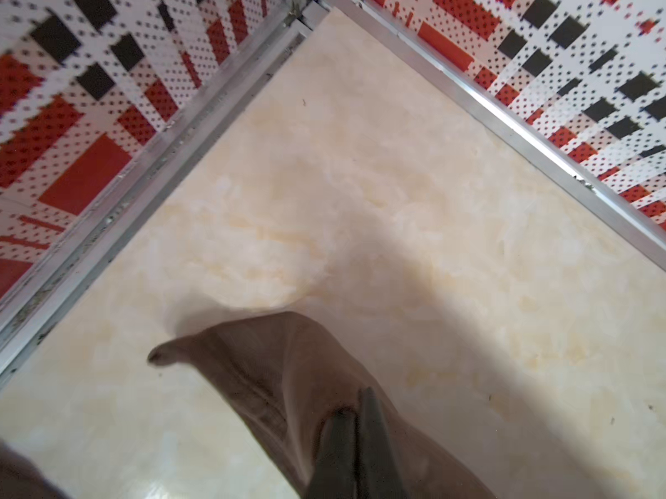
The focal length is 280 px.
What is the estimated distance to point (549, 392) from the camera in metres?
0.245

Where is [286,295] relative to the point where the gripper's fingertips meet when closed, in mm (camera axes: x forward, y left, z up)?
(138, 45, 14)

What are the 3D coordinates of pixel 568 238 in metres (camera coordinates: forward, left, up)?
(0.271, -0.244, 0.011)

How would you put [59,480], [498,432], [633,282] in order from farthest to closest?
[633,282] > [498,432] > [59,480]

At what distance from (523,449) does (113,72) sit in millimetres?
437

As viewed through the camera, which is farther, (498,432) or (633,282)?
(633,282)

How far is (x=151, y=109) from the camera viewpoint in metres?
0.268

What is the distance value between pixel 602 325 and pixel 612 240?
0.088 m

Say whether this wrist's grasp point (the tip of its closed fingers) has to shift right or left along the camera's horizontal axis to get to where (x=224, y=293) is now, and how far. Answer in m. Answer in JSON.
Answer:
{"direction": "left", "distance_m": 0.092}

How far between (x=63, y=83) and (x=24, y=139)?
4.2 cm

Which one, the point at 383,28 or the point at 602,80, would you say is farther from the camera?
the point at 383,28

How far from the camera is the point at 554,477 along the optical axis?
23.3 centimetres

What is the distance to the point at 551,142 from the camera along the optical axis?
12.16 inches

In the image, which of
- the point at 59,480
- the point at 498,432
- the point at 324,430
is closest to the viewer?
the point at 324,430

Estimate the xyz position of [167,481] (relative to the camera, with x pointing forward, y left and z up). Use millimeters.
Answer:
(205, 114, -151)

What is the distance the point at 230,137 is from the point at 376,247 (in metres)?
0.155

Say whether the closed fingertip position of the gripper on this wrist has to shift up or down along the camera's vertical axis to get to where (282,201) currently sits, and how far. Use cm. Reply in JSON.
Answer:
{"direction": "up", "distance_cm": 8.8}

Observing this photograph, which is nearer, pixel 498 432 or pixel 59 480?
pixel 59 480

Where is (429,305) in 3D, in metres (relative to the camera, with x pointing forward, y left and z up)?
(0.245, -0.087, -0.046)

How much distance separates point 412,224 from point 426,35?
0.214 metres

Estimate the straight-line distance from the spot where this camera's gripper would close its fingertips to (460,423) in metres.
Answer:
0.192

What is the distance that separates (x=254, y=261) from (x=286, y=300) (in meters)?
0.039

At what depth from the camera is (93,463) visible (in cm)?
20.3

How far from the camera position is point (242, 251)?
0.770 feet

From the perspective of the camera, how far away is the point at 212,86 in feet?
1.001

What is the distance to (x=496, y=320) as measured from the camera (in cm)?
25.0

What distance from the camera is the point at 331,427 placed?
0.249 feet
